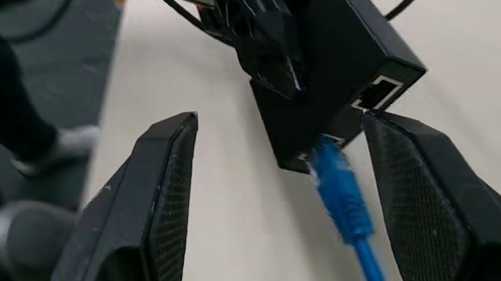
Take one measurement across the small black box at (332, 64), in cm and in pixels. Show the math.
True size ≈ 6.1 cm
Edge pixels: (265, 126), (384, 19)
Size in the image = √((384 − 265)² + (126 − 19)²) = 160 px
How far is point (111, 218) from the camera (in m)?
0.061
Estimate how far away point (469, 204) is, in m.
0.062
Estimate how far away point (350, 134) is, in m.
0.140
